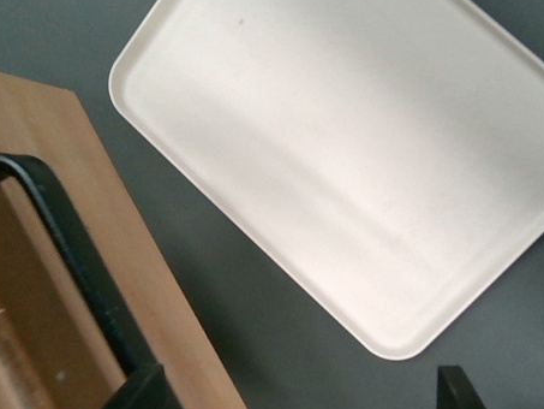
Question: What is the fingertip distance to the handle located at x=61, y=246? No need to be exact.
Answer: 99 millimeters.

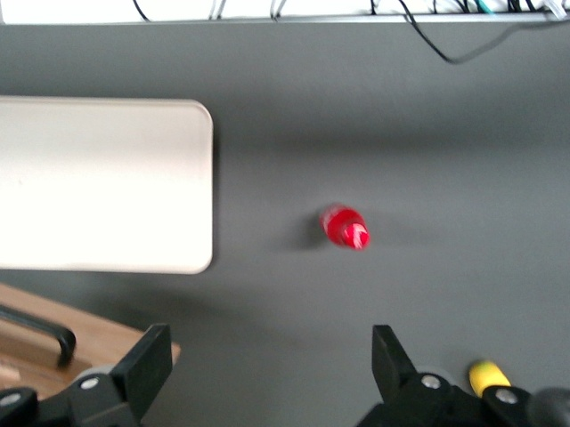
Question: What is the fingertip distance to the red bottle located at x=346, y=228? No need to be exact.
Answer: 236 millimeters.

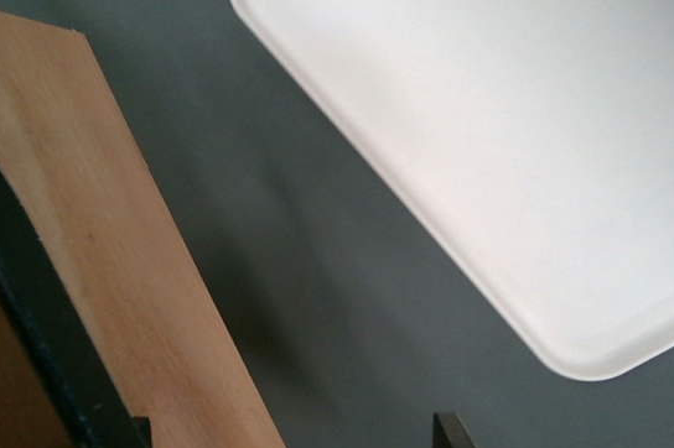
Question: What is the fingertip distance to the handle located at x=27, y=321? No need to be exact.
Answer: 88 millimeters.

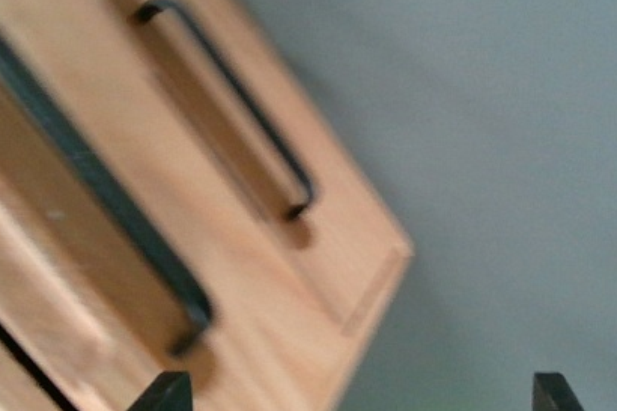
Question: What is the fingertip distance to the top drawer located at x=17, y=231? No need to be exact.
Answer: 163 millimeters.

